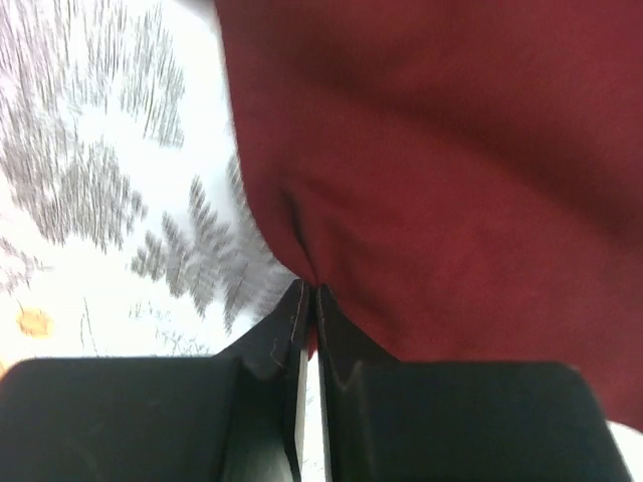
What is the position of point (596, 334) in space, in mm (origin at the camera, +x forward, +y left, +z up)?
(143, -104, -33)

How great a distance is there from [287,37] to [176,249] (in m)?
0.090

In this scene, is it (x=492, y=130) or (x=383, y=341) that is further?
(x=383, y=341)

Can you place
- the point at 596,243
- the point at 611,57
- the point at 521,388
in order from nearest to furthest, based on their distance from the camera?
the point at 521,388
the point at 611,57
the point at 596,243

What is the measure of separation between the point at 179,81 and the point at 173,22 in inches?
0.71

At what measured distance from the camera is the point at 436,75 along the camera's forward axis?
120 mm

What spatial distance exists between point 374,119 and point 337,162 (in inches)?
0.73

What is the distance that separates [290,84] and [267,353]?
0.090 meters

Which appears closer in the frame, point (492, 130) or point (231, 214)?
point (492, 130)

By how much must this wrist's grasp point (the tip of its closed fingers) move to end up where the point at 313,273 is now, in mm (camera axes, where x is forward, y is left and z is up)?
(2, -2, 7)

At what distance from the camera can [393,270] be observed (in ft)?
0.473

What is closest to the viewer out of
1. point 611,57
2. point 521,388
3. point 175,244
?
point 521,388

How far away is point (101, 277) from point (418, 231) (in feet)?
0.443

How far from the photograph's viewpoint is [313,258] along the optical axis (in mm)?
148

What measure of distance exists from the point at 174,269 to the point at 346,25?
0.112 m

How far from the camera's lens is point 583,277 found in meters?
0.138

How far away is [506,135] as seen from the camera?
0.408ft

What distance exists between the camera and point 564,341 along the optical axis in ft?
0.480

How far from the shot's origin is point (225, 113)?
0.137 meters

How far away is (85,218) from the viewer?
161mm

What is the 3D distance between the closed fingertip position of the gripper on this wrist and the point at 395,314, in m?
0.034

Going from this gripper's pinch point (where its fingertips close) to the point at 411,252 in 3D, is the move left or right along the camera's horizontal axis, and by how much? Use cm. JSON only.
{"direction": "right", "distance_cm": 3.6}

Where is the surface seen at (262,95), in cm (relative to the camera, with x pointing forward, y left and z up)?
(13.3, 1.7, 5.0)

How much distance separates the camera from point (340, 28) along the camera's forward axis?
0.117 metres

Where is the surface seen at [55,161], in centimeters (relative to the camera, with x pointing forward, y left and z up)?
(15.4, 10.2, 3.3)

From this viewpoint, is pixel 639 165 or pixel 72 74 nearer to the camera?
pixel 639 165

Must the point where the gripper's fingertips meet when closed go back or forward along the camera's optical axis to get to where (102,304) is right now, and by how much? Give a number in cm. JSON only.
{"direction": "forward", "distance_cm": 2.8}
